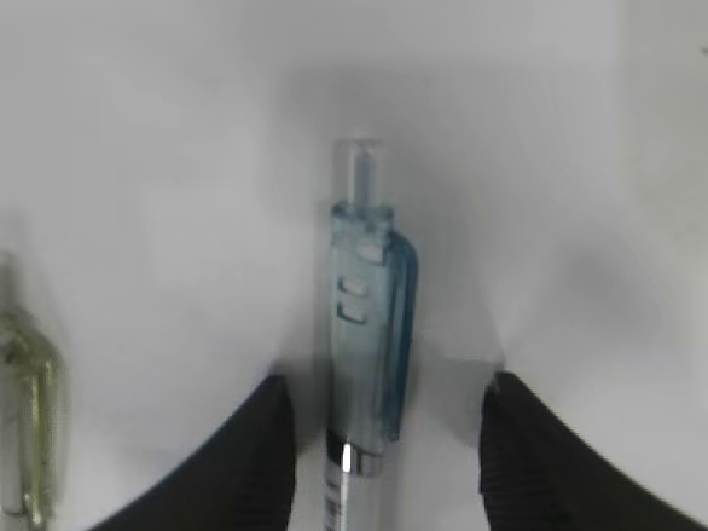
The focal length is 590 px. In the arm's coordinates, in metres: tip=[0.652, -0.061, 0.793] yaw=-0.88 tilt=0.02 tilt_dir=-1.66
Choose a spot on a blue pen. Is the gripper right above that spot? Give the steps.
Blue pen: pixel (360, 400)
Where the gripper would land: (383, 391)
Offset right in the picture ~ -0.004 m
Offset up in the picture ~ 0.005 m
Picture right, in the arm's axes = (cos(yaw), sin(yaw)) = (cos(-0.88), sin(-0.88)) = (0.637, -0.771)
Picture up, in the arm's axes = (-sin(yaw), cos(yaw)) = (0.771, 0.637)
Move = offset right * picture right + offset up * picture up = -0.004 * (0.637, -0.771) + 0.005 * (0.771, 0.637) = (0.001, 0.006) m
New position = tip + move = (0.652, -0.061) + (0.001, 0.006) = (0.653, -0.055) m
Length of the move = sqrt(0.001**2 + 0.006**2) = 0.006 m
Lined up (within 0.02 m)? 0.006 < 0.02, so yes
